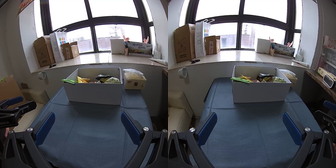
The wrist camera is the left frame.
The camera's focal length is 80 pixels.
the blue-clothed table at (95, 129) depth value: 10.5 in.
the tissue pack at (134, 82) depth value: 15.5 in.
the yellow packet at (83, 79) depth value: 18.1 in.
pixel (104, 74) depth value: 19.9 in.
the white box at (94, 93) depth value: 14.2 in.
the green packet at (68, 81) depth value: 15.2 in.
